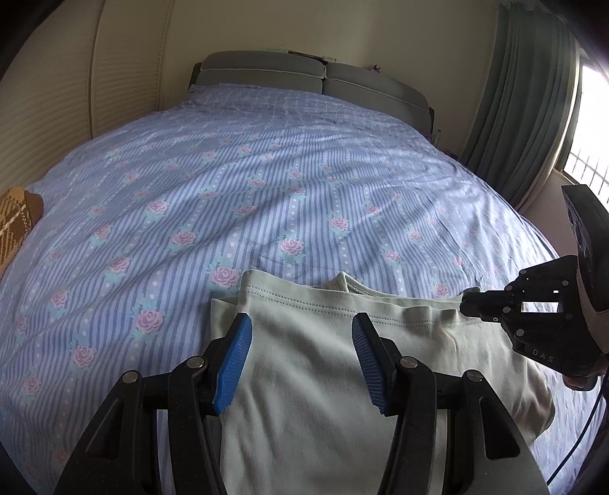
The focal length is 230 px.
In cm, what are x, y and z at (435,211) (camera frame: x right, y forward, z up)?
(22.0, 33.4, 7.9)

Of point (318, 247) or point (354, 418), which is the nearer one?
point (354, 418)

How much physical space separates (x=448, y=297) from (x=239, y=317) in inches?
8.09

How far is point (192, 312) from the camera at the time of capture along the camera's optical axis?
14.9 centimetres

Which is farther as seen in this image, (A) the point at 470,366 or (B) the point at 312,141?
(B) the point at 312,141

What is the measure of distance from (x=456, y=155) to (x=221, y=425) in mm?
2661

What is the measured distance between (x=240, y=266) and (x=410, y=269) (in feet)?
0.529

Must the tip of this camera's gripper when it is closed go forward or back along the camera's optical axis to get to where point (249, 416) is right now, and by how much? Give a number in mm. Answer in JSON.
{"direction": "back", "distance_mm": 25}

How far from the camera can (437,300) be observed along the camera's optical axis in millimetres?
196

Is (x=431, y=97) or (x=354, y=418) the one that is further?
(x=431, y=97)

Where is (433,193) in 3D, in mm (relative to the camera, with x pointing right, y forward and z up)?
(261, 395, 130)

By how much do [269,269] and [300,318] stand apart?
52 mm

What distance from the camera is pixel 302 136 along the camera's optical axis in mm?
493

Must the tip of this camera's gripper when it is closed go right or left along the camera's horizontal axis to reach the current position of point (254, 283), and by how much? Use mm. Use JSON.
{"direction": "left", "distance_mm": 32}

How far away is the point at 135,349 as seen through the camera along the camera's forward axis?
0.389 ft

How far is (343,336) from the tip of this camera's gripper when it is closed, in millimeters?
46

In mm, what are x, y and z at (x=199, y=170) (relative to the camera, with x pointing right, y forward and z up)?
(-146, 296, 127)

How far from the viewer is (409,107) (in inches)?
53.50

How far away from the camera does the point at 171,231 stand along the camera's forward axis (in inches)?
7.78

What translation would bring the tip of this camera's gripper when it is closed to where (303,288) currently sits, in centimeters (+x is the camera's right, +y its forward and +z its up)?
(0.2, 4.4, 1.2)

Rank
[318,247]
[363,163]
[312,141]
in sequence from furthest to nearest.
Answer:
[312,141]
[363,163]
[318,247]

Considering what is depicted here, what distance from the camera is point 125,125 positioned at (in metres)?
0.516

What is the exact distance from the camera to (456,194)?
1.541 feet

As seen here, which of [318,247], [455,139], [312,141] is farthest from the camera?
[455,139]

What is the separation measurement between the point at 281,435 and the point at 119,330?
5.03 inches

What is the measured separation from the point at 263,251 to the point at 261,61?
5.560 ft

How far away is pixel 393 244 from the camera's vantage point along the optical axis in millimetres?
245
